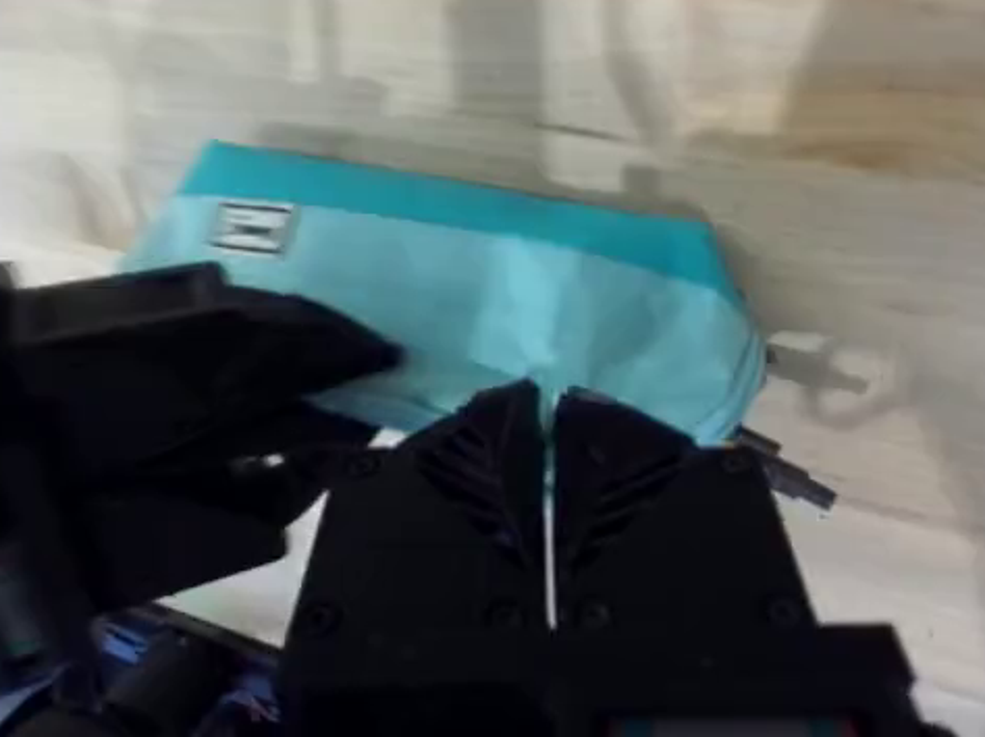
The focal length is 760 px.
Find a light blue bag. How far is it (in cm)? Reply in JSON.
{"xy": [564, 293], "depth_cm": 24.0}
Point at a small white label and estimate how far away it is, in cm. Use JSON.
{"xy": [254, 221], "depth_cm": 27.1}
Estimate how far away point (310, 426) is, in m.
0.232
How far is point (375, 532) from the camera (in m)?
0.130
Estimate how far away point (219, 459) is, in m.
0.215
